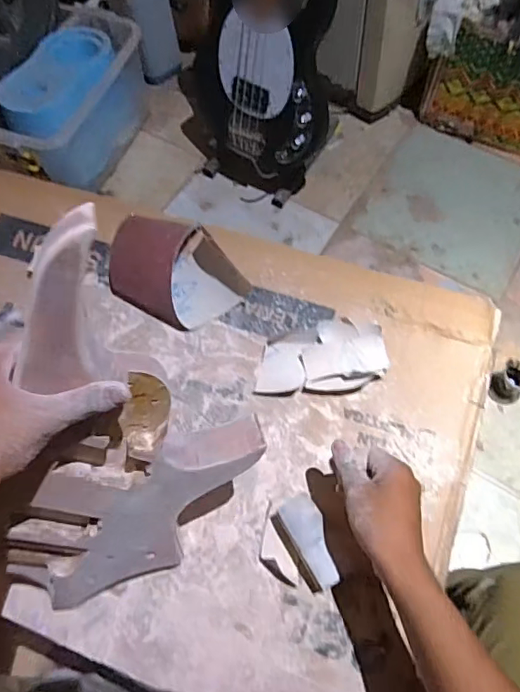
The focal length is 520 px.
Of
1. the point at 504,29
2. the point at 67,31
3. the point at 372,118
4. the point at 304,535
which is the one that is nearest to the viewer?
the point at 304,535

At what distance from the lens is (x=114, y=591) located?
0.57 metres

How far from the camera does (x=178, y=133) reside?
1.35 meters

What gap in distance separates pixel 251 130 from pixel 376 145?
0.36 m

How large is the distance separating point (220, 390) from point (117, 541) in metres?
0.22

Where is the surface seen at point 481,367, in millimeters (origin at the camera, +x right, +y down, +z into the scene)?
(262, 25, 621)

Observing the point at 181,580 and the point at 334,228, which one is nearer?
the point at 181,580

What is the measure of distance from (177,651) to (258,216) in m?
0.95

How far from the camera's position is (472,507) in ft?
3.27

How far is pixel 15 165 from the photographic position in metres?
1.18

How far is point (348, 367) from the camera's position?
2.062ft

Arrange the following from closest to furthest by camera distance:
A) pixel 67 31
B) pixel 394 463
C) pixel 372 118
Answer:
1. pixel 394 463
2. pixel 67 31
3. pixel 372 118

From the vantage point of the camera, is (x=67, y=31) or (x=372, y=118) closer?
(x=67, y=31)

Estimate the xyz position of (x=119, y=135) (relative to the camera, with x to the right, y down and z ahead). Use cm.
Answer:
(-34.9, -52.1, 129.6)

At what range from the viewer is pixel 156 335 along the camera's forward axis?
26.76 inches

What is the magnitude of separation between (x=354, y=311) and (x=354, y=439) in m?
0.16

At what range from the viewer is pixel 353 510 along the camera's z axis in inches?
18.43

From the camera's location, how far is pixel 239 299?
0.68 m

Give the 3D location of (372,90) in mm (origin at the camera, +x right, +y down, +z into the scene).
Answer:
(272, -617, 1264)

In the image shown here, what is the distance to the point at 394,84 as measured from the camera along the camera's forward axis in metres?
1.29

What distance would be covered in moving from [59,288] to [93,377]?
2.94 inches

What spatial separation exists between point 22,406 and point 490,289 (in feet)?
3.54

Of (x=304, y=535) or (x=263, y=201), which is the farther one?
(x=263, y=201)
